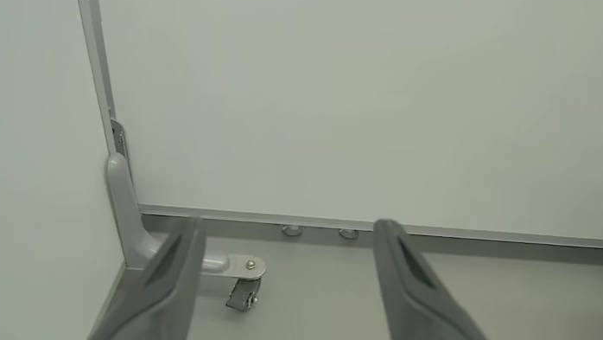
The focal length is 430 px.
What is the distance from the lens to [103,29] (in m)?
0.554

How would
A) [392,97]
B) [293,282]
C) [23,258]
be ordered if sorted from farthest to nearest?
[293,282], [392,97], [23,258]

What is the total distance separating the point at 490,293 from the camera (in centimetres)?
74.0

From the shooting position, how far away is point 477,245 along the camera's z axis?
849 millimetres

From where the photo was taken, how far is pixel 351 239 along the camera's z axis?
2.685ft

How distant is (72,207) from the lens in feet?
1.419

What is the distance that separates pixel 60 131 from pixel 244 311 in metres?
0.382

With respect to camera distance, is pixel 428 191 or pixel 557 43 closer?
pixel 557 43

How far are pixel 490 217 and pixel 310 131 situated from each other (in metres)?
0.357

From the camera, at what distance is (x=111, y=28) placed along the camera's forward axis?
21.79 inches

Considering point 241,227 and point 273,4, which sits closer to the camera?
point 273,4

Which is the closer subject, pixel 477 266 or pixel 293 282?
pixel 293 282

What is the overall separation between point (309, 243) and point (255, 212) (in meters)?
0.136

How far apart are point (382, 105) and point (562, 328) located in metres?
0.477

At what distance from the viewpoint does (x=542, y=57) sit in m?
0.600

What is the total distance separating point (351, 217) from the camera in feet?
2.415

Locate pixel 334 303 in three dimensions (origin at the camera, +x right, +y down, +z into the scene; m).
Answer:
(0.055, 0.217, 0.680)

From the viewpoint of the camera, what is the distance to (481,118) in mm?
646

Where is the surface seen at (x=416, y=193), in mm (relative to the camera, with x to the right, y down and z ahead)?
(190, 39, 712)

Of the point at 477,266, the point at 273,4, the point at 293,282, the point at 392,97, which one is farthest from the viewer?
the point at 477,266

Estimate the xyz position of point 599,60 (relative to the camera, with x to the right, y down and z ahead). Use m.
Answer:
(0.407, -0.148, 0.605)

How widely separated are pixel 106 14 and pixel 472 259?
28.87 inches

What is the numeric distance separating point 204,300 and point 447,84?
48.5 cm
